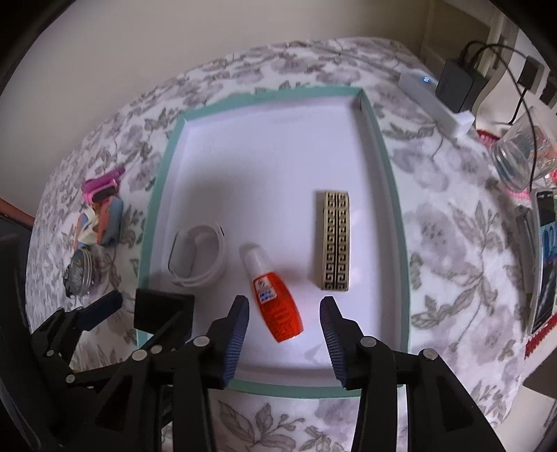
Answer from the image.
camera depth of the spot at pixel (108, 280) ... 9 inches
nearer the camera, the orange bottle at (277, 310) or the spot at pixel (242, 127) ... The orange bottle at (277, 310)
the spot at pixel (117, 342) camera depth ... 8 inches
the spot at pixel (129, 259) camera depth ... 8 inches
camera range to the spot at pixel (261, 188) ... 8 inches
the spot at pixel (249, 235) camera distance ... 7 inches
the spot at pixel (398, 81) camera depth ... 8 inches
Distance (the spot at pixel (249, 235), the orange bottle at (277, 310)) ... 3 inches
